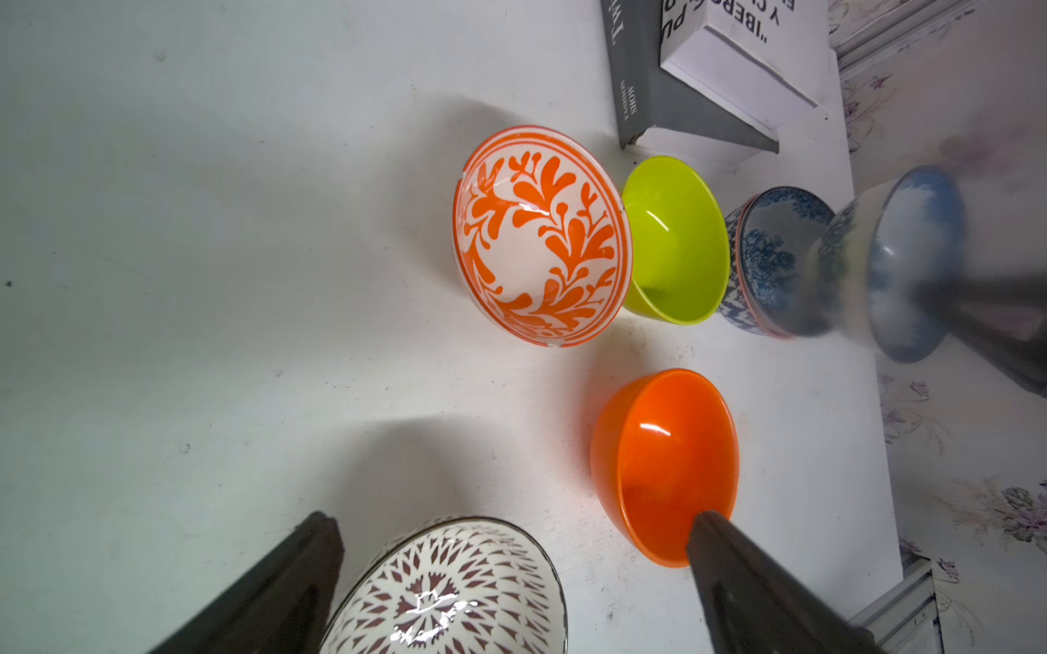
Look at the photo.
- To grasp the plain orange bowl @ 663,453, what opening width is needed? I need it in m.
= 0.111
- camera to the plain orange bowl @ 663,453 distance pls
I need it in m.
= 0.274
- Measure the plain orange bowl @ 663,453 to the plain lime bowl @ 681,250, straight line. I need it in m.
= 0.150
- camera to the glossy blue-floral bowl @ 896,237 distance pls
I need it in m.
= 0.265
